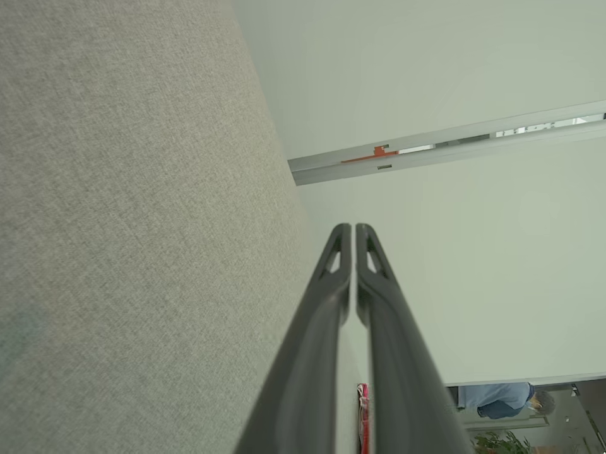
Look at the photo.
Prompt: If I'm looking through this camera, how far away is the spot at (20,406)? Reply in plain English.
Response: The distance from the camera to the spot at (20,406) is 5.2 in.

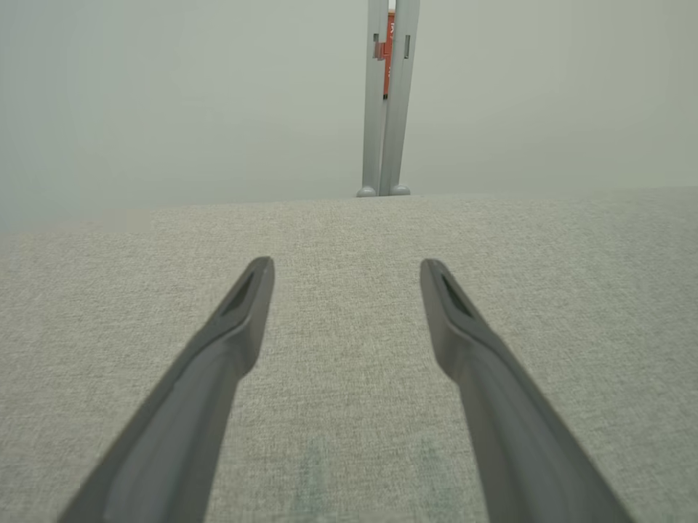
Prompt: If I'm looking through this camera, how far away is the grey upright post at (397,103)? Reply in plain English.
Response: The distance from the camera to the grey upright post at (397,103) is 24.2 in.

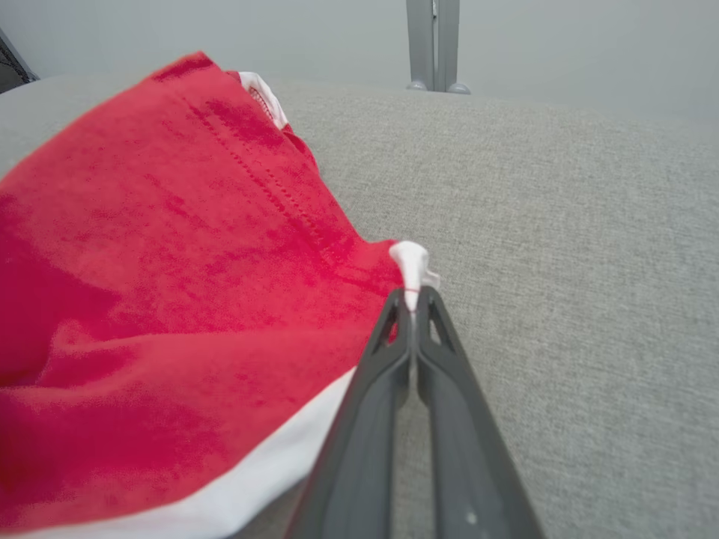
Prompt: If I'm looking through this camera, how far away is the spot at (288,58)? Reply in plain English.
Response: The distance from the camera to the spot at (288,58) is 26.2 in.

